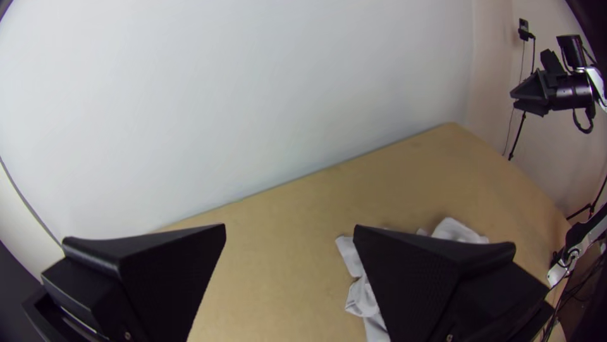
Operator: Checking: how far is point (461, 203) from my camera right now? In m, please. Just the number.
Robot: 0.429
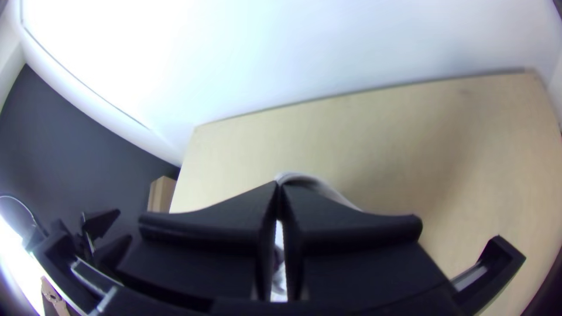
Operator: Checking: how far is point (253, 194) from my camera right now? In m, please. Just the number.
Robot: 0.077
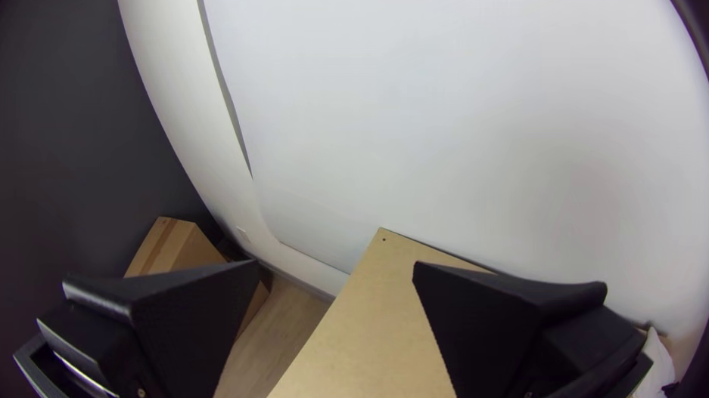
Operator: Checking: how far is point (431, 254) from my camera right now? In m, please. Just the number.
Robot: 0.544
